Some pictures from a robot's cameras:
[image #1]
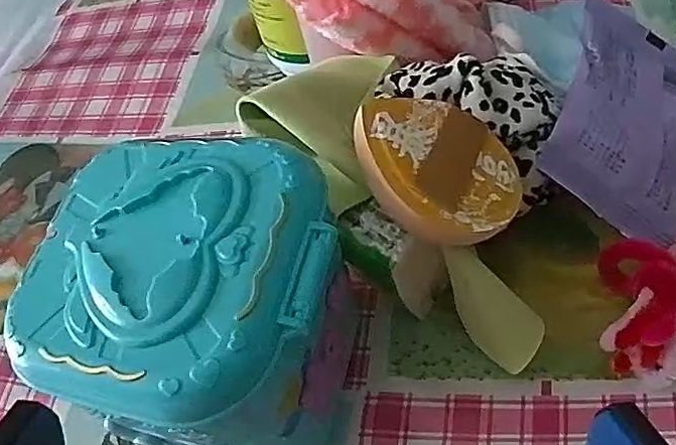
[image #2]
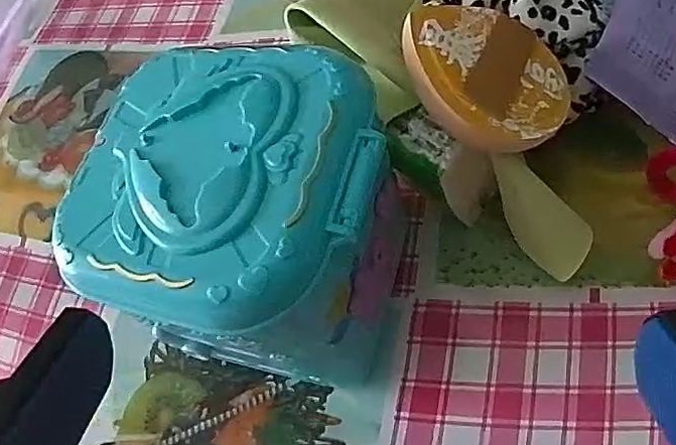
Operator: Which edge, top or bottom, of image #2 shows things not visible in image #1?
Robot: bottom
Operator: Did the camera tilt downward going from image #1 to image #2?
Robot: yes
